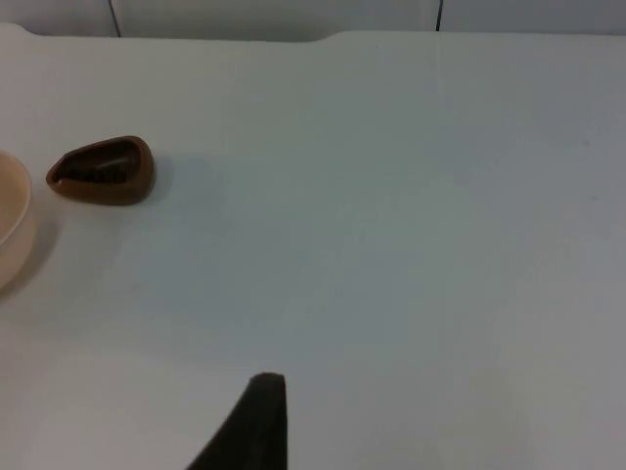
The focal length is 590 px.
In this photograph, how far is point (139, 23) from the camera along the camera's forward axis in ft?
2.44

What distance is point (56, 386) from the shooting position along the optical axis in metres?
0.43

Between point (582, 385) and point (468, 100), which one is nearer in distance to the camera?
point (582, 385)

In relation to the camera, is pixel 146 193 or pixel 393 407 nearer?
pixel 393 407

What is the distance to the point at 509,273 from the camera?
486mm

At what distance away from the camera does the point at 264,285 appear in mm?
484

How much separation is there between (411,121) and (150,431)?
394mm

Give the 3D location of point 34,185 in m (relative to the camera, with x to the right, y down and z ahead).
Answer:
(-0.262, -0.063, 0.568)

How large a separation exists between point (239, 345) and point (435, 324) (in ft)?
0.49

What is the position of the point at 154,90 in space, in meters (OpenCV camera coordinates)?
(-0.175, -0.179, 0.664)

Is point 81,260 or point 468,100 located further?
point 468,100

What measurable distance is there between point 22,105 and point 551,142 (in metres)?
0.56

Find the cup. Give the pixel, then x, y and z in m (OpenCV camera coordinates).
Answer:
(101,171), at (-0.197, -0.075, 0.561)

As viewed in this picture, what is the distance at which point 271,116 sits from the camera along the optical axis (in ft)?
2.07

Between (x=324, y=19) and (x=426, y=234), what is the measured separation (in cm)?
35.3

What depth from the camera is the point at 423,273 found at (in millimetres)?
488

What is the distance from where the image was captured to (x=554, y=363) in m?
0.43

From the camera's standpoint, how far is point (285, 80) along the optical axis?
672 mm
